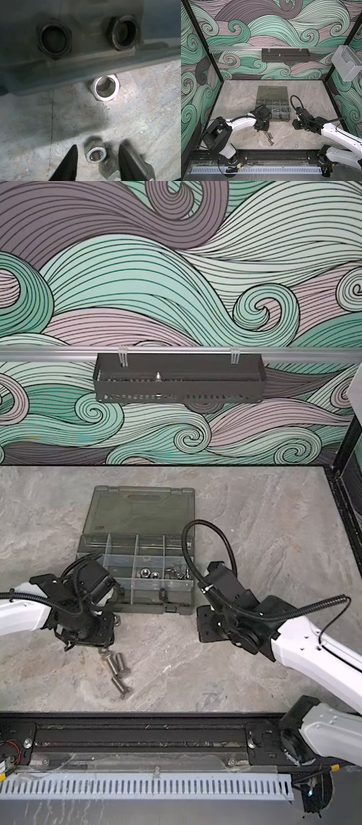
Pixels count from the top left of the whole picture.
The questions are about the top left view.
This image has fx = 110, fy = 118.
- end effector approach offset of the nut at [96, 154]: 1.0 cm
